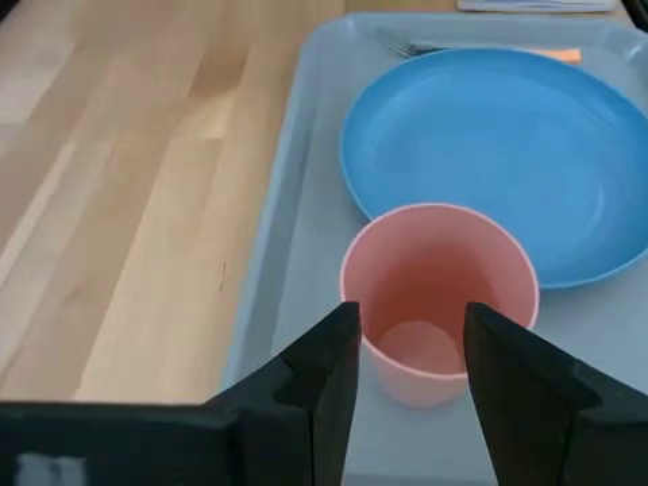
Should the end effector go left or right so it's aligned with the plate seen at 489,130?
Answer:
Right.
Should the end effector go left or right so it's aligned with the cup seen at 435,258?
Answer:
Right.
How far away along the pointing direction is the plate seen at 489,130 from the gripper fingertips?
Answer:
12.2 in.
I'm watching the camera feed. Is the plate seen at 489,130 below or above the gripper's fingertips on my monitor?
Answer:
Above.
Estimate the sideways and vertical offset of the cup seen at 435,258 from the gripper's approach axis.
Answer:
0.9 in right, 1.2 in down.
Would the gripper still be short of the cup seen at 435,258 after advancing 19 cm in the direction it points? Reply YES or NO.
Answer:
NO.
